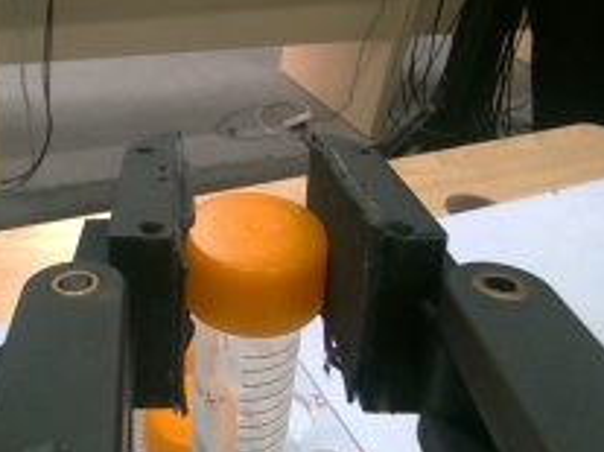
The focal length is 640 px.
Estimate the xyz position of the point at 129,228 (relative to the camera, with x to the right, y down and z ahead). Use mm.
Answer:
(-21, 0, 77)

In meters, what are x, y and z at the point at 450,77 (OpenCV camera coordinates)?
(0.344, -0.355, 1.570)

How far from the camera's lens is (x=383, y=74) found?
6.182 feet

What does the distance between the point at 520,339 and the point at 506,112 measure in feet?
5.590

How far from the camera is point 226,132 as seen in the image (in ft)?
6.353

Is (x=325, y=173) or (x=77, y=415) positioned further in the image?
(x=325, y=173)

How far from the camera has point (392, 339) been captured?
0.084 meters

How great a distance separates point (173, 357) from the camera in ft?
0.267

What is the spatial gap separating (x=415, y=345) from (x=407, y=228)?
15 millimetres

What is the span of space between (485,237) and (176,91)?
1.822 metres

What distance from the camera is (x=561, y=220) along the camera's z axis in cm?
48.6

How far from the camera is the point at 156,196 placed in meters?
0.085

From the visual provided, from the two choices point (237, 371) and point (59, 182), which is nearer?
point (237, 371)

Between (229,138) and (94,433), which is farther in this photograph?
(229,138)

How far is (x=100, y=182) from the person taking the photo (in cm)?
160.3

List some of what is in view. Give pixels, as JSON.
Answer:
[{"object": "clear graduated tube", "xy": [258, 266]}]

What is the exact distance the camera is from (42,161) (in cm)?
162.7

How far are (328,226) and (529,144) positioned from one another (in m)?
0.576
